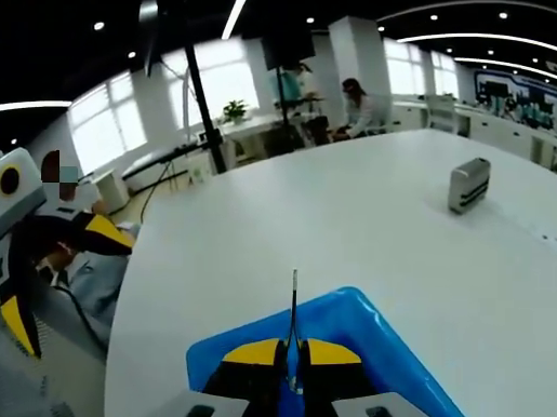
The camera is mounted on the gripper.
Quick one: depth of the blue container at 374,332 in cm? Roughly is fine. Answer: Approximately 11 centimetres.
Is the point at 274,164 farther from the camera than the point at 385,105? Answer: Nope.
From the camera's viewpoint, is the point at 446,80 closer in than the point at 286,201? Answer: Nope.
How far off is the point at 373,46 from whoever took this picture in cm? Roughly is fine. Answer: Approximately 295 centimetres.
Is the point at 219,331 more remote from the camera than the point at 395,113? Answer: Nope.
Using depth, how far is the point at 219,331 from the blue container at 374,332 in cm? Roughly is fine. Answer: Approximately 14 centimetres.
